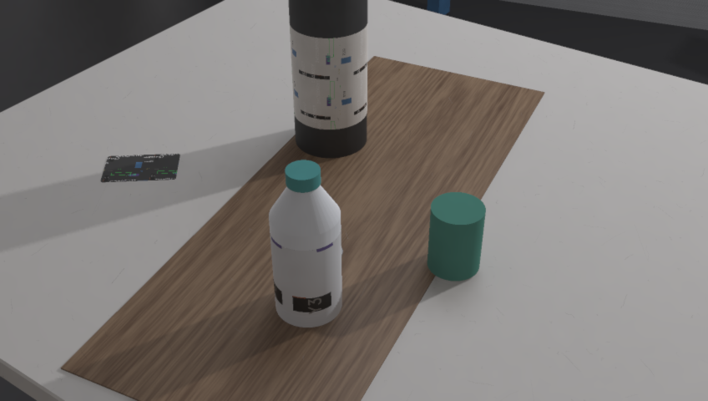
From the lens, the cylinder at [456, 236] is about 31.2 in away.
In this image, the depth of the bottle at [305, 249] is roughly 28.4 in.
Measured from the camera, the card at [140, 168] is 38.9 in away.
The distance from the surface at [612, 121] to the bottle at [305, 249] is 20.9 in.
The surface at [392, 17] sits 52.3 in from the camera.
